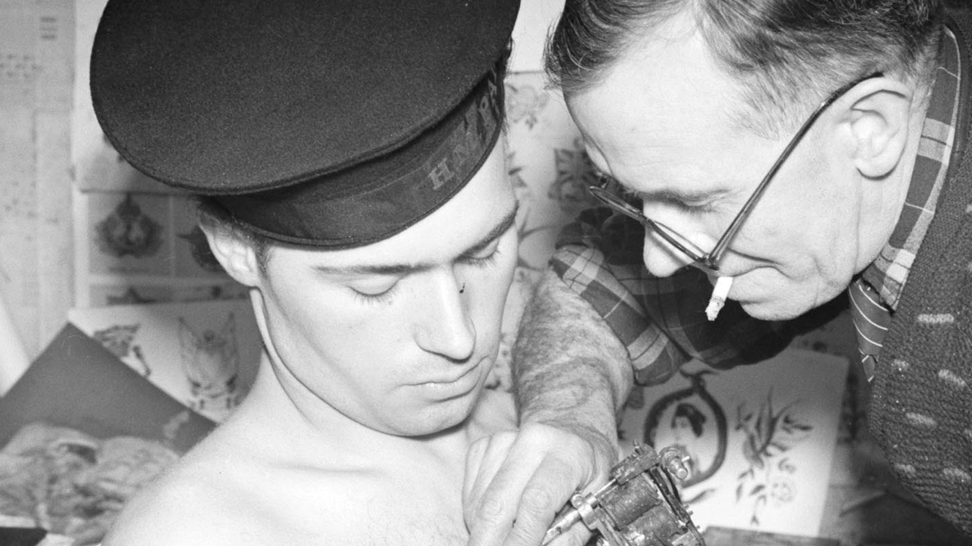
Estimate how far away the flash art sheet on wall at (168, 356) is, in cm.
250.4
